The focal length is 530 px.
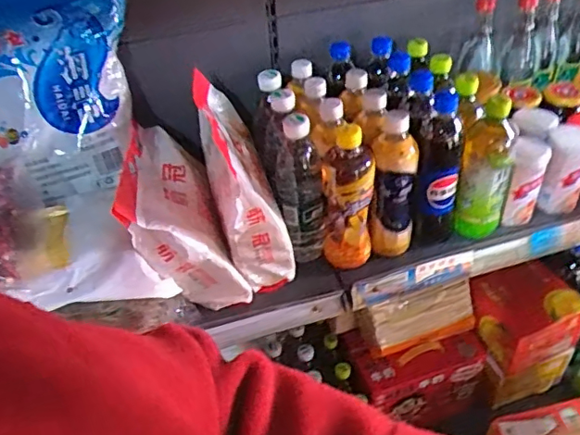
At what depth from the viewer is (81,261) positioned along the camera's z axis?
2.056 feet

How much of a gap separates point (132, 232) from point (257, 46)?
1.189 ft

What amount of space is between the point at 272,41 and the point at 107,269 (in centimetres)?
42.0

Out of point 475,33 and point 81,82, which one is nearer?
point 81,82

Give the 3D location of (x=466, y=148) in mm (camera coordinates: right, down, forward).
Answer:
(241, -94, 731)

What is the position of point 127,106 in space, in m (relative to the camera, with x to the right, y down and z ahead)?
(-0.220, -0.150, 0.723)

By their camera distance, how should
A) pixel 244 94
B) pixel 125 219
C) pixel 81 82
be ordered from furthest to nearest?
pixel 244 94 → pixel 81 82 → pixel 125 219

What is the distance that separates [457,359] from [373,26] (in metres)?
0.657

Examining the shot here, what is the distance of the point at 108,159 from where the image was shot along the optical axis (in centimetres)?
71.3

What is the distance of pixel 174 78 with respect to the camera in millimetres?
854

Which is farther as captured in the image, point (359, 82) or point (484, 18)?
point (484, 18)

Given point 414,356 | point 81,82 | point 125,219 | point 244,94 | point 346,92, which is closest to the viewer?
point 125,219

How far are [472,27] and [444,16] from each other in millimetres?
52

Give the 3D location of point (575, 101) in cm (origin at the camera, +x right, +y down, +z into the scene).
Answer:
(44.6, -18.2, 83.5)

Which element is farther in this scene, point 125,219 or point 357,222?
point 357,222

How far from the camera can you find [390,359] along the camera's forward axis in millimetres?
1080

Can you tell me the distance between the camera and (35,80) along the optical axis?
0.679 meters

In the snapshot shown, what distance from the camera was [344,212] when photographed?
684mm

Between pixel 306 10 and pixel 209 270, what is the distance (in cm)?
39.9

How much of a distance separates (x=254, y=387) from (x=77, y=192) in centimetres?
45.9

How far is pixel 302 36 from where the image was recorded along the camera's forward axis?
81.8 cm

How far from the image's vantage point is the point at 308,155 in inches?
27.83

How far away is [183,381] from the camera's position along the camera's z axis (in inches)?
12.33
